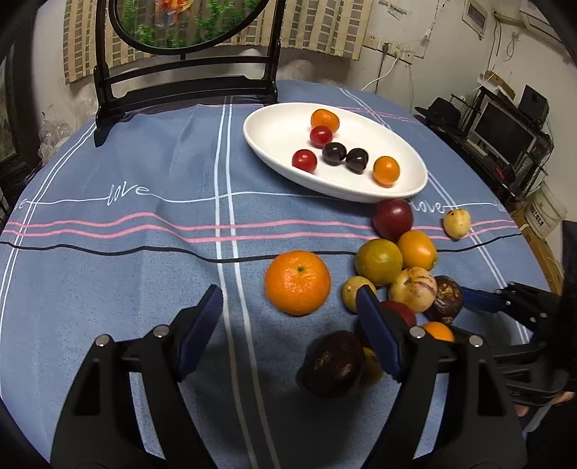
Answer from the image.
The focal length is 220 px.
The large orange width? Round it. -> 4 cm.
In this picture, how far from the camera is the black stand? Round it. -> 32 cm.
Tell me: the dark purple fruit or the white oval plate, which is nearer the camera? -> The dark purple fruit.
